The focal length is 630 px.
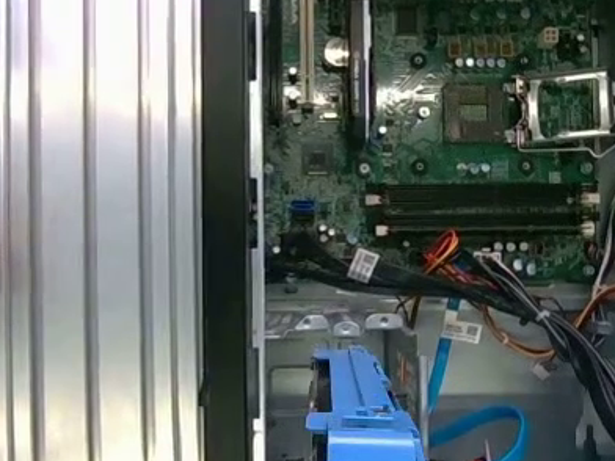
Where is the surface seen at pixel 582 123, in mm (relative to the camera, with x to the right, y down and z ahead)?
(194, -76, 436)

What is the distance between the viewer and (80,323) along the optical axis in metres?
0.450

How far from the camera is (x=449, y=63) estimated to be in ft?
1.445

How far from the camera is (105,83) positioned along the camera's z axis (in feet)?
1.501

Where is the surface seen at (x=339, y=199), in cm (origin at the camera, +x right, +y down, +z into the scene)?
(2.3, -2.1, 43.6)

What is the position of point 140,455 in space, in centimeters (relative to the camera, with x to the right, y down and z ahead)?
(-12.0, 16.2, 44.5)

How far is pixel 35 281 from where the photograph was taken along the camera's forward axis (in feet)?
1.493

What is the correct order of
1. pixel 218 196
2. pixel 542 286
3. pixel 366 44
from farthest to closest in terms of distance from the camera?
pixel 542 286
pixel 366 44
pixel 218 196

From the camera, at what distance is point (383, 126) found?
43.8cm

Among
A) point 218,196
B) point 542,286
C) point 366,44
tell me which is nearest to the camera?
point 218,196

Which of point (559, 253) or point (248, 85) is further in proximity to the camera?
point (559, 253)

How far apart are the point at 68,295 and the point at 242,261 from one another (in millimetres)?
229

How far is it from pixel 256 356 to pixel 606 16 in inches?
13.83

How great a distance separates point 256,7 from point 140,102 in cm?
19.8

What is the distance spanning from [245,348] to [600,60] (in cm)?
33.5

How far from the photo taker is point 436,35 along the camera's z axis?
43.9 cm

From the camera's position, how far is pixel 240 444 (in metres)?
0.272

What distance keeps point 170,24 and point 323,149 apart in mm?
148

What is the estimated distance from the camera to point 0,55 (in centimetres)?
45.8

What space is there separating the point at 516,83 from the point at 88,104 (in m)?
0.307

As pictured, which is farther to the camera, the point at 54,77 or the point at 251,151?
the point at 54,77

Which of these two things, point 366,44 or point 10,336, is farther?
point 10,336

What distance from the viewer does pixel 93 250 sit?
455 millimetres
